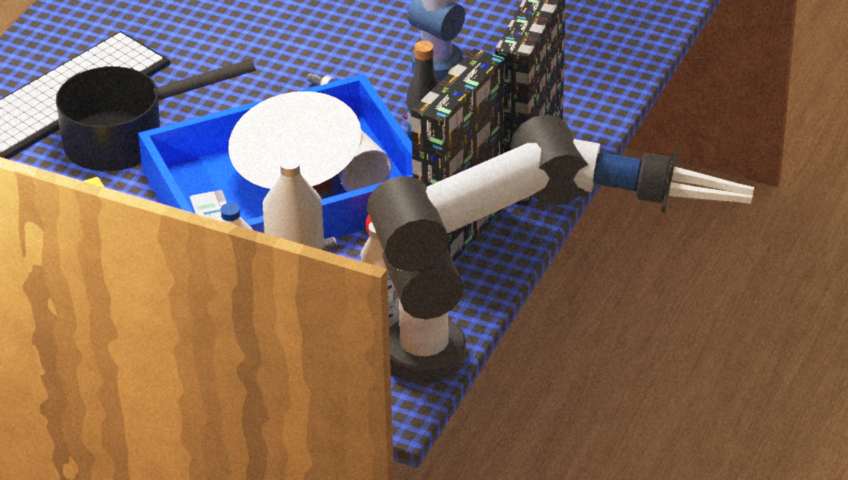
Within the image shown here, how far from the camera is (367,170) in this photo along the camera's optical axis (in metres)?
4.283

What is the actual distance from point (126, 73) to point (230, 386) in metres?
0.879

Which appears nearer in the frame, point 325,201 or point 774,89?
point 325,201

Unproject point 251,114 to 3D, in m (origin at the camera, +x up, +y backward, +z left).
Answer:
(0.207, -4.290, 0.284)

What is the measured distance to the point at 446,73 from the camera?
4.478m

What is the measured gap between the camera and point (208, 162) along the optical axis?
4329 millimetres

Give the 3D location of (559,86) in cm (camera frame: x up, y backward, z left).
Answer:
(25.2, -427.3, -22.3)

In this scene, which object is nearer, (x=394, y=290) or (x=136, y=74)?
(x=394, y=290)

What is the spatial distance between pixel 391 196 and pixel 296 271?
0.314 m

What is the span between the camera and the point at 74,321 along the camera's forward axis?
12.326ft

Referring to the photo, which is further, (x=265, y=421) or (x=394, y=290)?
(x=394, y=290)

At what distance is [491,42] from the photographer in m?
4.585

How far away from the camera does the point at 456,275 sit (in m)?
3.799

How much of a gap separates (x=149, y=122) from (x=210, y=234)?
2.698 feet

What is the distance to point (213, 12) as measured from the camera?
15.322ft

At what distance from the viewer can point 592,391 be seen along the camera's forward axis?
198.47 inches

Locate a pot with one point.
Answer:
[119,111]

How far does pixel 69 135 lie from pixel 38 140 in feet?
0.337
